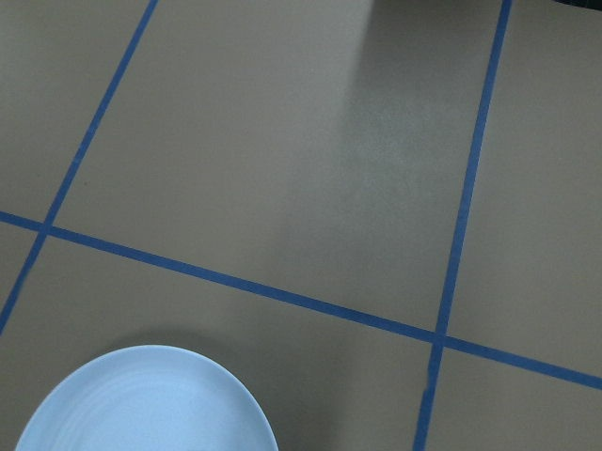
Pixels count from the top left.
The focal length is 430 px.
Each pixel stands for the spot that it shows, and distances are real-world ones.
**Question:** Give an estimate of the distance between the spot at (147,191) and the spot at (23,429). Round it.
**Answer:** 10 in

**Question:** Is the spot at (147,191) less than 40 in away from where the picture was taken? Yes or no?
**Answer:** yes

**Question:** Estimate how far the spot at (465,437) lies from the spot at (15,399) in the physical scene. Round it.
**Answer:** 16 in

